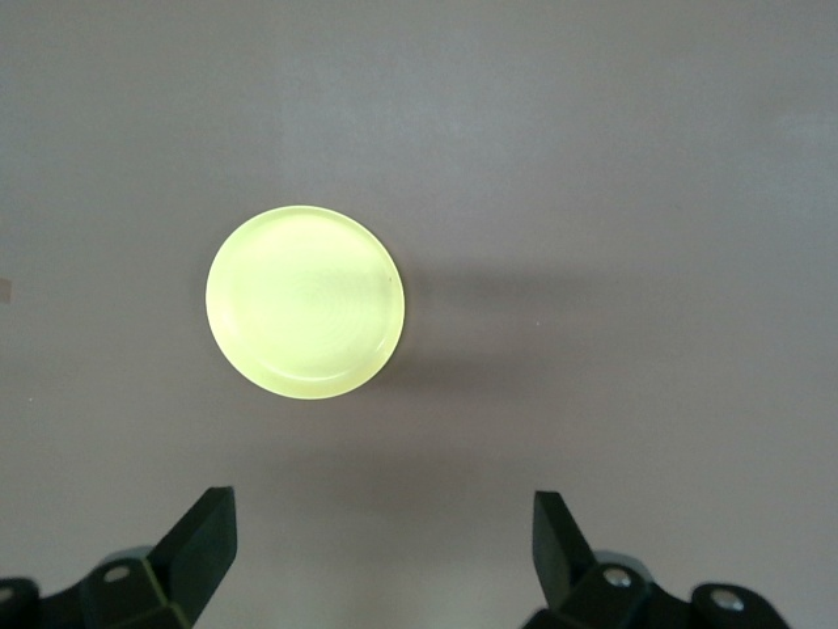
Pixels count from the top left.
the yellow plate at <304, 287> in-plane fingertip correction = 10cm left, then 5cm up
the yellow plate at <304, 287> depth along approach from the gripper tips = 33cm
